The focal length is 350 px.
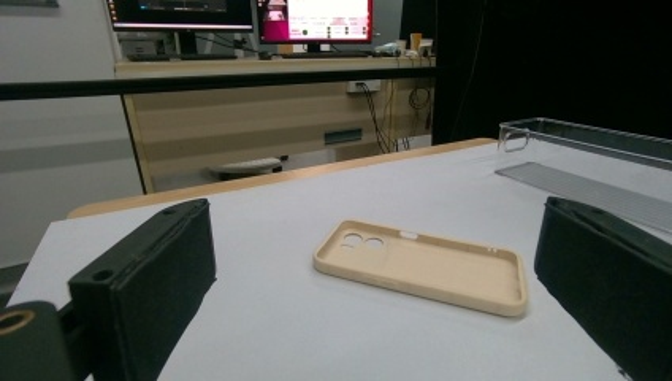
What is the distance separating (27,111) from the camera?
110.7 centimetres

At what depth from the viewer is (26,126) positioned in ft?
3.666

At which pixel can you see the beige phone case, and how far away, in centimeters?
(423, 270), 29.1 centimeters

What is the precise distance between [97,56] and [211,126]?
17.14 inches

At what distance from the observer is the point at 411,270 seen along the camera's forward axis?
0.291 m

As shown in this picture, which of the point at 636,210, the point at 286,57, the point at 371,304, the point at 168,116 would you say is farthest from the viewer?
the point at 286,57

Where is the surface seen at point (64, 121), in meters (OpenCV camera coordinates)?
(-0.925, -0.234, 1.157)

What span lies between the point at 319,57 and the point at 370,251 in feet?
5.254

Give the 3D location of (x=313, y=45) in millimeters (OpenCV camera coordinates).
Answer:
(-130, -799, 1889)

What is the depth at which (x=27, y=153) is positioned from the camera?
3.741 feet

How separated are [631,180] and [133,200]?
0.629m

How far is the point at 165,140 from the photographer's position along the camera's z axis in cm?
135.2

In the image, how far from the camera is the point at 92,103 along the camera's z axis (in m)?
1.178

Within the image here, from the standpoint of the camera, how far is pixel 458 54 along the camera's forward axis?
57.10 inches

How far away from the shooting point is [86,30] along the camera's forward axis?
1092 mm

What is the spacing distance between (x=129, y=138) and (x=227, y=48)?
2.485ft

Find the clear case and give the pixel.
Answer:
[588,154]

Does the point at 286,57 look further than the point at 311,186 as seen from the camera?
Yes
